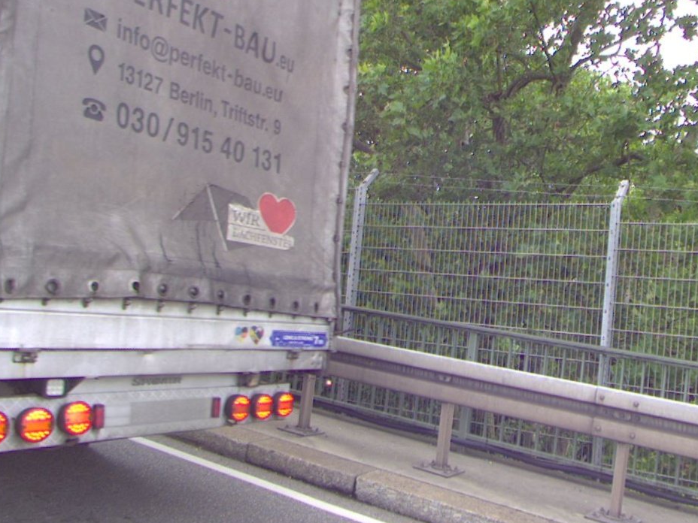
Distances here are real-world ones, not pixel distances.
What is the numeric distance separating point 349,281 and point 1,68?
7.27ft

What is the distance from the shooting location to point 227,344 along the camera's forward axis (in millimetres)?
3838

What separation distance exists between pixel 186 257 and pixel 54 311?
2.34ft

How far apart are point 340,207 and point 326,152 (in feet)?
1.06

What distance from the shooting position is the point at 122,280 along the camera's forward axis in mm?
3365

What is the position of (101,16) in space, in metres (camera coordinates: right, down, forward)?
(-1.04, -1.01, 3.34)

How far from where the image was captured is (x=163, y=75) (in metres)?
3.64

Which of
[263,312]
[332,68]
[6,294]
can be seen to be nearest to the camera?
[6,294]

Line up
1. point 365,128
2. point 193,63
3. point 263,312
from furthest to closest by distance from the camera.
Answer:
point 365,128
point 263,312
point 193,63

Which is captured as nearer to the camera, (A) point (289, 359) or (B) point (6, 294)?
(B) point (6, 294)

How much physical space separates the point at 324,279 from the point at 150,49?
155cm

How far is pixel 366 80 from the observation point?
4656mm

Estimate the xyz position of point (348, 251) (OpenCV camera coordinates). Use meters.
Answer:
(0.01, -0.06, 4.58)

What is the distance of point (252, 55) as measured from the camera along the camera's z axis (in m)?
4.04

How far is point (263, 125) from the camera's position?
13.5ft

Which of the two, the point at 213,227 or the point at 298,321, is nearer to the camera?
the point at 213,227

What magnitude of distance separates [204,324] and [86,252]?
0.69 metres

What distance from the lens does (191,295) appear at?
3669 millimetres

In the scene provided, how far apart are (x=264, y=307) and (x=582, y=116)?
4.38 metres

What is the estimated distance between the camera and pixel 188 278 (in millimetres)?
3653

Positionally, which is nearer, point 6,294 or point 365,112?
point 6,294

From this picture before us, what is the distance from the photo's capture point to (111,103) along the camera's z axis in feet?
10.9

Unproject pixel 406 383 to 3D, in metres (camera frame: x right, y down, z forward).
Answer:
(0.43, 0.87, 5.43)
